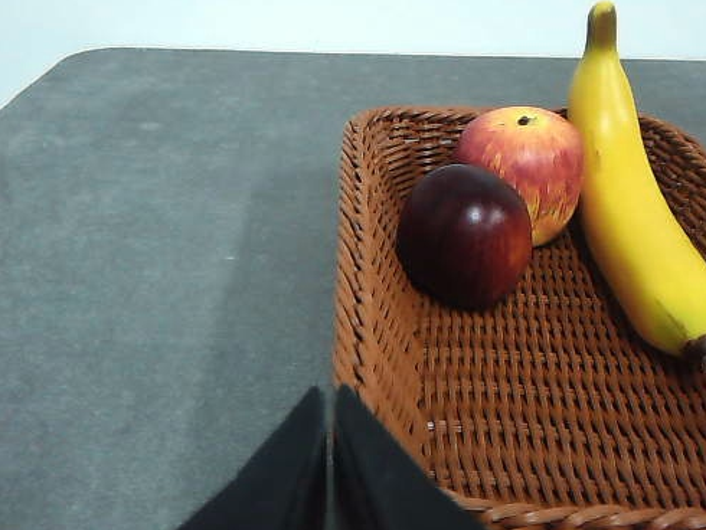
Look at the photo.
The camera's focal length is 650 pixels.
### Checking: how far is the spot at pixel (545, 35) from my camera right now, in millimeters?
698

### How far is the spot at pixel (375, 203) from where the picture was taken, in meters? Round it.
0.32

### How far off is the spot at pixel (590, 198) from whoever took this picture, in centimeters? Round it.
35

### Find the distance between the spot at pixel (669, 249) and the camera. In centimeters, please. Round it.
30

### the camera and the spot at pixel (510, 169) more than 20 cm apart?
yes

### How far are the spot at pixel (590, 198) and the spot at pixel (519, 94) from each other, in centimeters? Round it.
29

